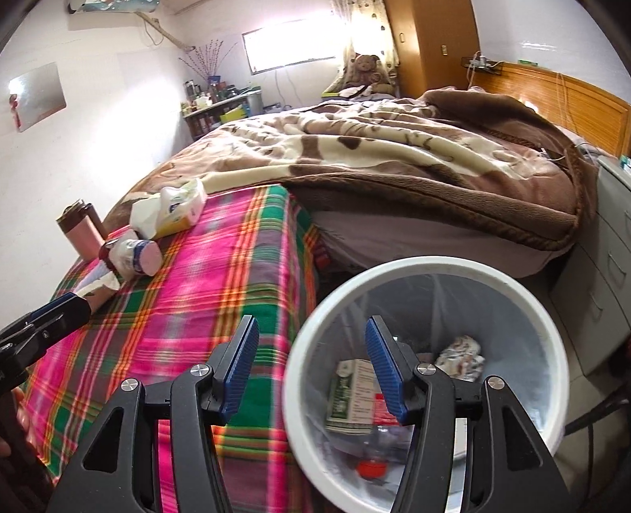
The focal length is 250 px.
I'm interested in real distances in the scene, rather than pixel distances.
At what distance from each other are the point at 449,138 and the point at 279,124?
2.703 ft

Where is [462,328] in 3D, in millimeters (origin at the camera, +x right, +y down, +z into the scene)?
(167, 80, 239)

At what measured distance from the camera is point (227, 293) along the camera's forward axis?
24.9cm

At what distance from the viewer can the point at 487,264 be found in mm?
467

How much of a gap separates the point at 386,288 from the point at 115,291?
36.0 centimetres

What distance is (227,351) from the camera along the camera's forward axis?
8.7 cm

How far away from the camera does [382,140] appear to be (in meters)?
0.574

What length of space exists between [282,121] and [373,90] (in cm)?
136.3

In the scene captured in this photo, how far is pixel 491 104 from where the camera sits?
0.640 meters

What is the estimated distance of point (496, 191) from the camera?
44.7 centimetres

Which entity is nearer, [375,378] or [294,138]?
[375,378]

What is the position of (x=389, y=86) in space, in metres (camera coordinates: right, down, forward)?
(0.718, -1.624, 1.900)

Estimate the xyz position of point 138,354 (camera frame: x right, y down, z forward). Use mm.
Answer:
(-189, 104, 202)

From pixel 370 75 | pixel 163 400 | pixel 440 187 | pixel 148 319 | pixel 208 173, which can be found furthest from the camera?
pixel 370 75

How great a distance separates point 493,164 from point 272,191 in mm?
528

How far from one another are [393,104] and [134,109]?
5.985ft

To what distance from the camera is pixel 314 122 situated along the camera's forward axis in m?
0.858

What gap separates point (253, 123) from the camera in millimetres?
1293

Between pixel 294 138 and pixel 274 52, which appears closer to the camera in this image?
pixel 294 138

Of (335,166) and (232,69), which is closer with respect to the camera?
(335,166)

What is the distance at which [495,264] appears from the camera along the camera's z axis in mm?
465

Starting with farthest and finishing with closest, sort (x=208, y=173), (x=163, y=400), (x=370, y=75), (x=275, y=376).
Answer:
(x=370, y=75), (x=208, y=173), (x=275, y=376), (x=163, y=400)

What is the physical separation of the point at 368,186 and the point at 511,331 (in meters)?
0.339
